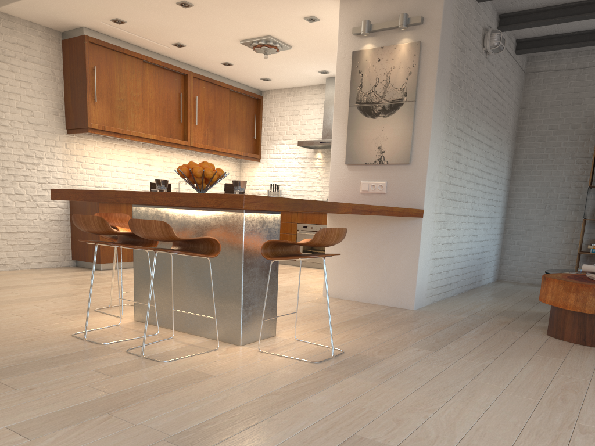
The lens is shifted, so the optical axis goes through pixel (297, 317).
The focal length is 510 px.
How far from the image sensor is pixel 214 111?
7726mm

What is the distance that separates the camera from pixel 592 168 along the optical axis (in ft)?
20.6

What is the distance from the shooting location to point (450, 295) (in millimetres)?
5597

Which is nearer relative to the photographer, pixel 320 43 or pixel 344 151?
pixel 344 151

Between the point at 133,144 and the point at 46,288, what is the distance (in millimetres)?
3090

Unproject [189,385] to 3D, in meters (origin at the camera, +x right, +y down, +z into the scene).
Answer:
(-0.52, 0.33, 2.45)

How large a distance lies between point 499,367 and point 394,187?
7.40ft

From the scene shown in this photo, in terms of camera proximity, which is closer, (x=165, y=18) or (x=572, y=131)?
(x=165, y=18)

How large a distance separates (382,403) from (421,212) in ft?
8.65

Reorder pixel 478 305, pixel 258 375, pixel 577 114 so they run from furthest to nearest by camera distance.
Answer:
pixel 577 114, pixel 478 305, pixel 258 375

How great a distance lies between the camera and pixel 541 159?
6.90 metres

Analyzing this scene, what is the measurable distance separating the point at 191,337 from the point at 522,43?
18.8 ft

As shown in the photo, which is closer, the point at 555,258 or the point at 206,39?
the point at 206,39

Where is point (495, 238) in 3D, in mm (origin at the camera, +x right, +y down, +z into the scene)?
(2717, -1074, 6937)

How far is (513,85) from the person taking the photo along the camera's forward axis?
6.48 metres

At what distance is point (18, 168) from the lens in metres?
5.88

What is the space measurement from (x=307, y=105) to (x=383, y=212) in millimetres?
5029

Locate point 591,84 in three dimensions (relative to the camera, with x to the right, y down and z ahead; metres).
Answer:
(3.75, -2.98, 6.47)

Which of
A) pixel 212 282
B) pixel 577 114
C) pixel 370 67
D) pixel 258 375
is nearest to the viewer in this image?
pixel 258 375

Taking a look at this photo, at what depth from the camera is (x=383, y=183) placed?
470 centimetres

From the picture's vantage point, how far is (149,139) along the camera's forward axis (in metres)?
6.81

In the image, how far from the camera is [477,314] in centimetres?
465

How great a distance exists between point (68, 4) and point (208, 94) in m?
2.59
